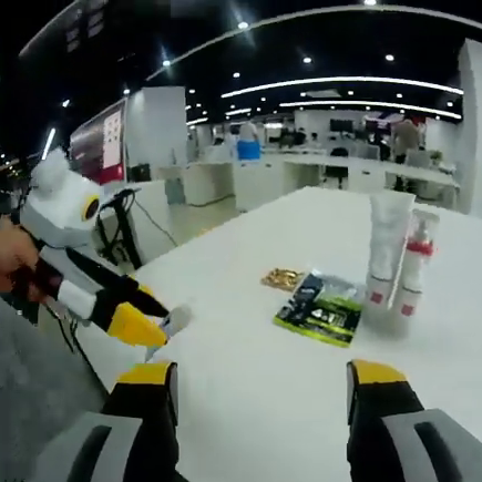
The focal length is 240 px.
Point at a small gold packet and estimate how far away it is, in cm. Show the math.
Pixel: (285, 279)
Edges: (266, 275), (298, 283)
Apparent size = sqrt((298 - 266)**2 + (283 - 275)**2) = 33 px
Physical size ~ 6.6 cm
Depth = focal length * physical size / apparent size = 240 * 6.6 / 33 = 48.0 cm
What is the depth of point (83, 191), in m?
0.157
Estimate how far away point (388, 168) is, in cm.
217.9
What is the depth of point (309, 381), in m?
0.251
